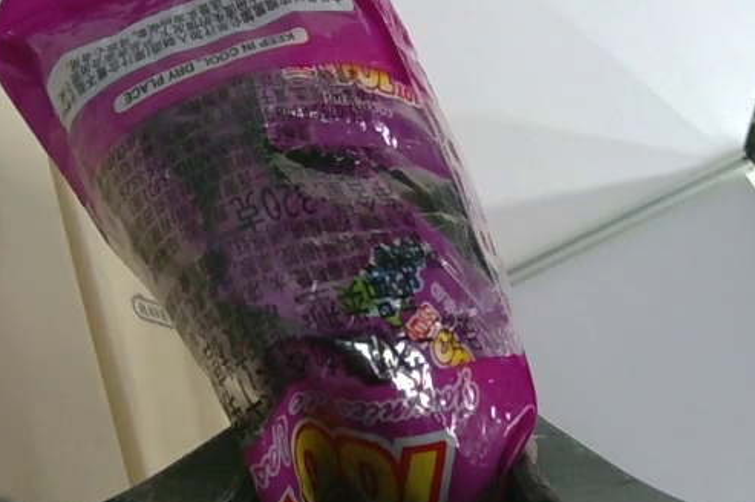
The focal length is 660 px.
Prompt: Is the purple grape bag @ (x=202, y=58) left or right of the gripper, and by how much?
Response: For the purple grape bag: 1.1 in left.

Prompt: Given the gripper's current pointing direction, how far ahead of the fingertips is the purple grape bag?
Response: The purple grape bag is 0.3 in ahead.

